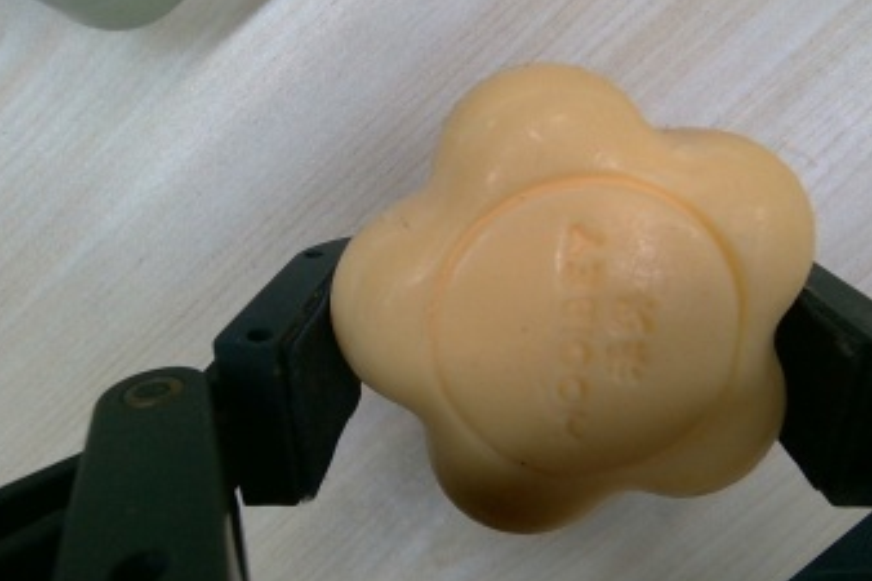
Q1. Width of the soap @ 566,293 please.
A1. About 6.5 cm, judging by the image.

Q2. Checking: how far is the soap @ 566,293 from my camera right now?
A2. Looks like 6.8 cm.

